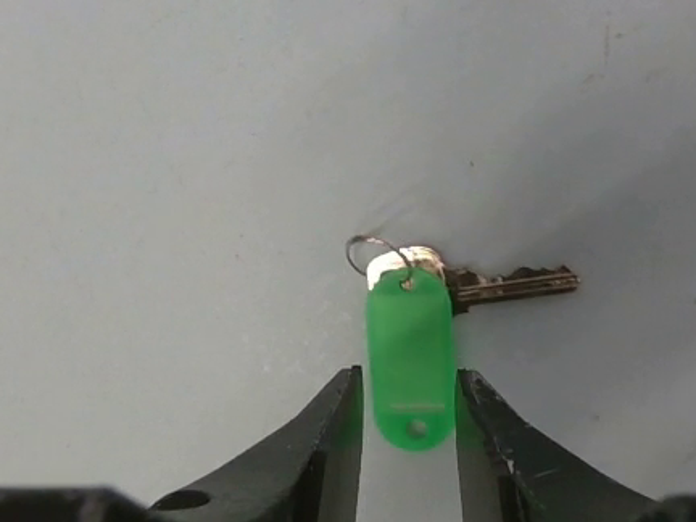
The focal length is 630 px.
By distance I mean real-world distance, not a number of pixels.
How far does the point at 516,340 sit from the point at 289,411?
64mm

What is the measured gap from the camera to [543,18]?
15.4 cm

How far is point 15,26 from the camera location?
0.612 ft

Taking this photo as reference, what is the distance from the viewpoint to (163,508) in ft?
0.237

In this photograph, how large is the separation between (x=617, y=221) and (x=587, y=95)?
3.2 cm

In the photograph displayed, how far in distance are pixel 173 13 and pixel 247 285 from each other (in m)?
0.074

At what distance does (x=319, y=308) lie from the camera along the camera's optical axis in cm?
16.9

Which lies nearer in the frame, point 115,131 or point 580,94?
point 580,94

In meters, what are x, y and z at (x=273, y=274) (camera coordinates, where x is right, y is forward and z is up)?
(-0.020, 0.172, -0.004)

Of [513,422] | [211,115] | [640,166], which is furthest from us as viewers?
[211,115]

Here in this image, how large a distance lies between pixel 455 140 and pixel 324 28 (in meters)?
0.044

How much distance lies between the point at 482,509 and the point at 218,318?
0.106 m

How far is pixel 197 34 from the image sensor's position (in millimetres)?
174

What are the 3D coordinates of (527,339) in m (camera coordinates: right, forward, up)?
(0.046, 0.157, -0.020)

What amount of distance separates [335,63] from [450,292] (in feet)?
0.214

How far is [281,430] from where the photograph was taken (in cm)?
10.3

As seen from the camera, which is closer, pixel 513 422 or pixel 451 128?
pixel 513 422

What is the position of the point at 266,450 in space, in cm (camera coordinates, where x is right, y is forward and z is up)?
(-1.2, 9.5, -2.9)

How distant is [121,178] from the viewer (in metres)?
0.181

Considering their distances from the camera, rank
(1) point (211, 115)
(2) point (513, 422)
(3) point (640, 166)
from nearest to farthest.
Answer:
(2) point (513, 422)
(3) point (640, 166)
(1) point (211, 115)

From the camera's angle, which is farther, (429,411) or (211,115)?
(211,115)

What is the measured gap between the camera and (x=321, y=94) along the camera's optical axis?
16.7 cm

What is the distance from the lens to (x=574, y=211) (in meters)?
0.153
